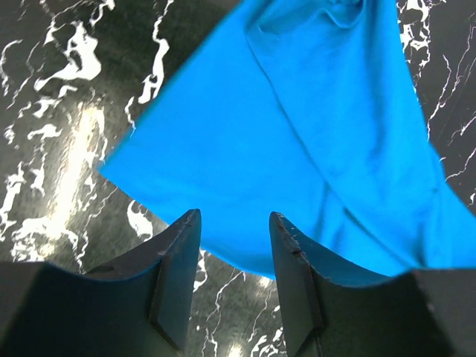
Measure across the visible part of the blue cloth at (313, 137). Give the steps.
Real span ≈ 28.6 cm
Edge pixels: (124, 141), (426, 135)
Apparent span = sqrt((426 - 124)^2 + (141 - 135)^2) = 302 px
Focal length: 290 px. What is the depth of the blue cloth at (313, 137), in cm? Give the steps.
Distance = focal length * real span / apparent span = 290 * 28.6 / 302 = 27.5 cm
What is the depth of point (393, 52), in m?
0.255
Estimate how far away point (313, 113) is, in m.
0.267
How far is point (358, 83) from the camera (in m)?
0.264
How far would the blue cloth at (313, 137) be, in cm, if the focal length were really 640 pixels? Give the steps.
Distance = focal length * real span / apparent span = 640 * 28.6 / 302 = 60.6 cm
